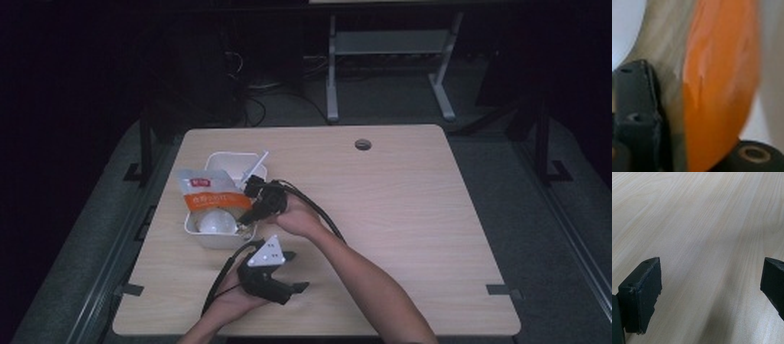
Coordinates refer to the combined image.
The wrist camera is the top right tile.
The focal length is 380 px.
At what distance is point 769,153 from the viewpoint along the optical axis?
77 millimetres

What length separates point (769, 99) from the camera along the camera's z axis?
170 millimetres

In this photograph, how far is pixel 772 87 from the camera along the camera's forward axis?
0.563ft

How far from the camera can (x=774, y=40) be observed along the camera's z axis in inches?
7.03

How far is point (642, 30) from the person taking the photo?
83 millimetres

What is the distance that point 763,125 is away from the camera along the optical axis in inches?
6.56

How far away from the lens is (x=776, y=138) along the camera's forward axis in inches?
6.48

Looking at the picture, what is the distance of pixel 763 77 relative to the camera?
17.3 cm
